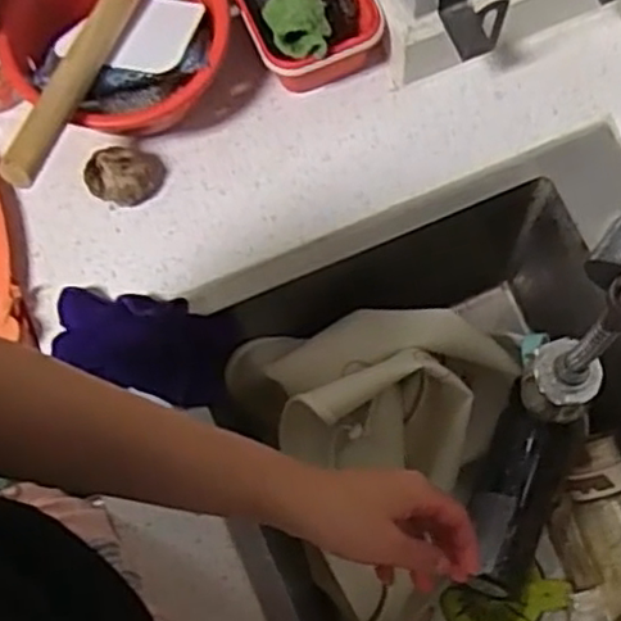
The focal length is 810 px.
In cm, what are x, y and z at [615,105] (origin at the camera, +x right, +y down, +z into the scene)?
(26.9, -17.8, 71.9)

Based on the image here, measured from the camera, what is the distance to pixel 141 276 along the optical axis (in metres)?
0.70

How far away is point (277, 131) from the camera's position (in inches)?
28.85

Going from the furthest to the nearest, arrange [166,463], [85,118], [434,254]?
[434,254] → [85,118] → [166,463]

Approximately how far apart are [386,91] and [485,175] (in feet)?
0.38

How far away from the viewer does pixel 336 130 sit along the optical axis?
730 mm

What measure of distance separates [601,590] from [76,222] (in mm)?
600

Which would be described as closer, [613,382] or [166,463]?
[166,463]

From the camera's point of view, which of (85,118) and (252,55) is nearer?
(85,118)

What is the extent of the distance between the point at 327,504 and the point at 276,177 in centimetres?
35.3

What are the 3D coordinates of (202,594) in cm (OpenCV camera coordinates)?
(-8.3, 21.8, 61.2)

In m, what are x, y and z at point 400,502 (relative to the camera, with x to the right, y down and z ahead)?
(0.053, 0.113, 0.464)

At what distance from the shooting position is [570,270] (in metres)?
0.82

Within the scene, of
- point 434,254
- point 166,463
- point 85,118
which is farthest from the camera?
point 434,254

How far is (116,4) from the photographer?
0.72 metres

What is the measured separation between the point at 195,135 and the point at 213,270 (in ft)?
0.41

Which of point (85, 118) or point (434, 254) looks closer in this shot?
point (85, 118)

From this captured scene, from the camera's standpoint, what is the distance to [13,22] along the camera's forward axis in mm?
771

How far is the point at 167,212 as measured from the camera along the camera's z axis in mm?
717

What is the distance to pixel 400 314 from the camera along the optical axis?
0.73 meters

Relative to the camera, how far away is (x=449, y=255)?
780 millimetres

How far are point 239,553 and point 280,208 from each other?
29.0 centimetres

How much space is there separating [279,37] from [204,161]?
12.0cm
